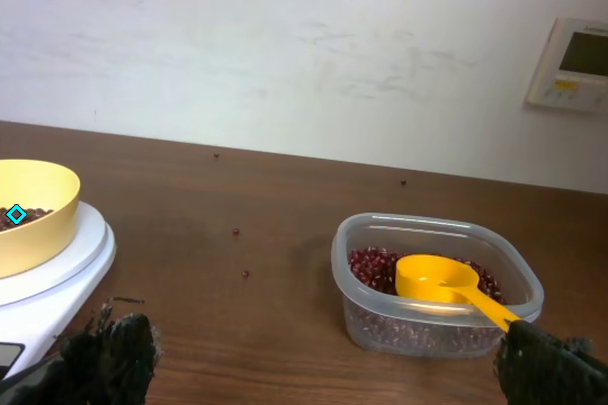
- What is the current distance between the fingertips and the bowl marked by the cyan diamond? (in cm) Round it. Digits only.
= 34
